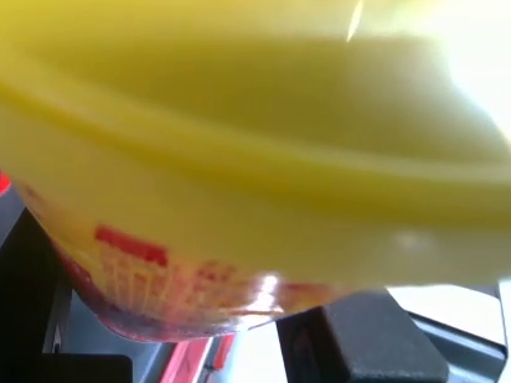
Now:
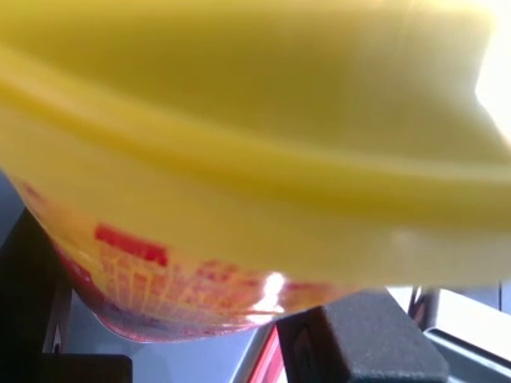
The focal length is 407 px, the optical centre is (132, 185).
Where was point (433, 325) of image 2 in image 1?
hidden
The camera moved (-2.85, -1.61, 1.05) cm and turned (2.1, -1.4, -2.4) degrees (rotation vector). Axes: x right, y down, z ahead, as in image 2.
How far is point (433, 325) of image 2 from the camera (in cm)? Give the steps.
Match in image 1: hidden, so can't triangulate
Depth ≈ 35.2 cm
